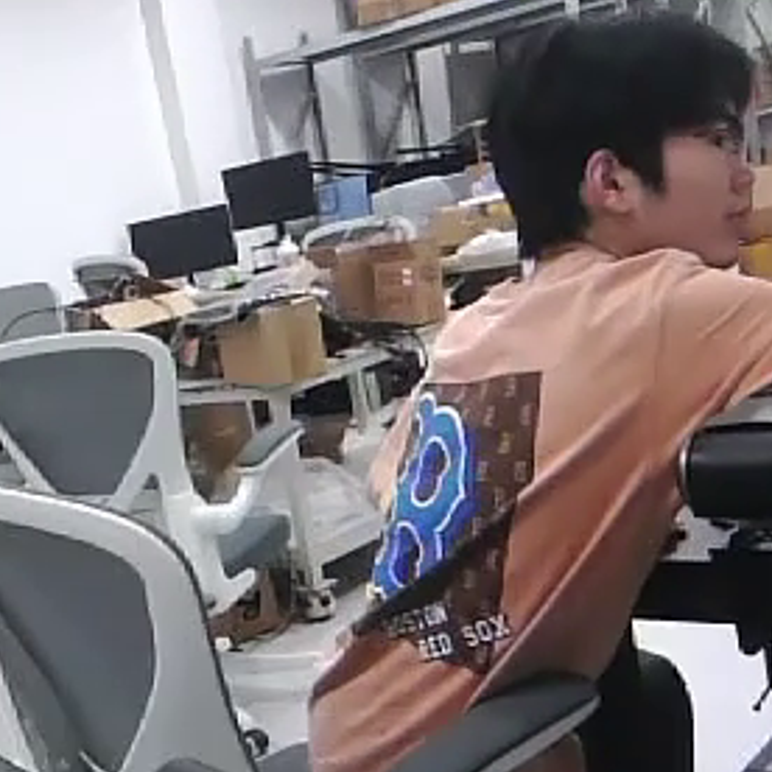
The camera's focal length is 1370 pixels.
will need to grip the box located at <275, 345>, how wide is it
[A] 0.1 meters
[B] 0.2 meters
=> B
